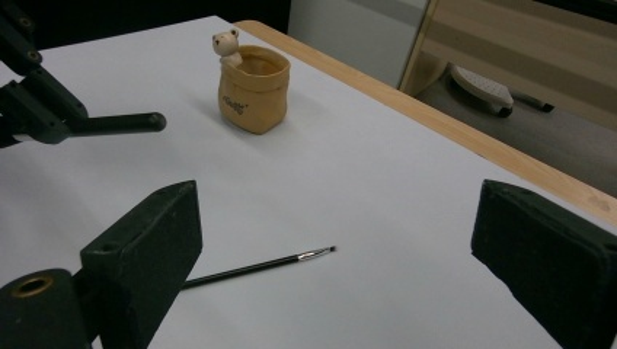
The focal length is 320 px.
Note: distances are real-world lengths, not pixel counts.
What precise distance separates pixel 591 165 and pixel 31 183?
2.040 m

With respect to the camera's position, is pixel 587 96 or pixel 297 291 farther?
pixel 587 96

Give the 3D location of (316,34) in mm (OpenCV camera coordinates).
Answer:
(44, -702, 1577)

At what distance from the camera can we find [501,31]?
1208 mm

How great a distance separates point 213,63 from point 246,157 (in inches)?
8.88

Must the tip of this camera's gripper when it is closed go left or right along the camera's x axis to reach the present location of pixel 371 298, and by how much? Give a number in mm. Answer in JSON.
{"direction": "right", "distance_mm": 42}

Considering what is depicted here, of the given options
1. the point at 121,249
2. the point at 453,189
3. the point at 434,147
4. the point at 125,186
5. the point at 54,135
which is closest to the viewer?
the point at 121,249

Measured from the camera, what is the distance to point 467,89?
177.9 centimetres

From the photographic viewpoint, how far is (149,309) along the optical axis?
0.067 meters

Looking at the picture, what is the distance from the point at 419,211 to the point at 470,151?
0.147 meters

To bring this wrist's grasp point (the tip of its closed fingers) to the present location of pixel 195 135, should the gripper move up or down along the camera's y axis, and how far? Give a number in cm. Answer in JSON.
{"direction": "up", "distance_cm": 5.1}

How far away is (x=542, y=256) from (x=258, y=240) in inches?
8.98

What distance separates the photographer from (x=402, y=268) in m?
0.274

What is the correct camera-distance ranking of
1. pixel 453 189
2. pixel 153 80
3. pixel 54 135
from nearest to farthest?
1. pixel 54 135
2. pixel 453 189
3. pixel 153 80

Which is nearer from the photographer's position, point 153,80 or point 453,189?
point 453,189

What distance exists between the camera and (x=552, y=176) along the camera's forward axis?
42.5 centimetres

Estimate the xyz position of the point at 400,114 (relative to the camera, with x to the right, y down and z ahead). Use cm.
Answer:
(13.4, -8.7, 45.5)

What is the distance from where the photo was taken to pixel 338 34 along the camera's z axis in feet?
4.994

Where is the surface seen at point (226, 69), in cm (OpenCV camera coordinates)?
(-8.8, -11.4, 34.0)

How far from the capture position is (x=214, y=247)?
26.5 centimetres

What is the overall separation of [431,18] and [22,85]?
148.4 centimetres

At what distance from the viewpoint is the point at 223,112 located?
0.383 meters

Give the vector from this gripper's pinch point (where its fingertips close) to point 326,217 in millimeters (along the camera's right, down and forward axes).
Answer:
(9, 35, 192)

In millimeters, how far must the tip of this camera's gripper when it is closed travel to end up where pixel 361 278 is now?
174

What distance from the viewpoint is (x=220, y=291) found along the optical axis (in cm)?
23.9

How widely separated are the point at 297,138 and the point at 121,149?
193 millimetres

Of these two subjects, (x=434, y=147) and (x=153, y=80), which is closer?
(x=434, y=147)
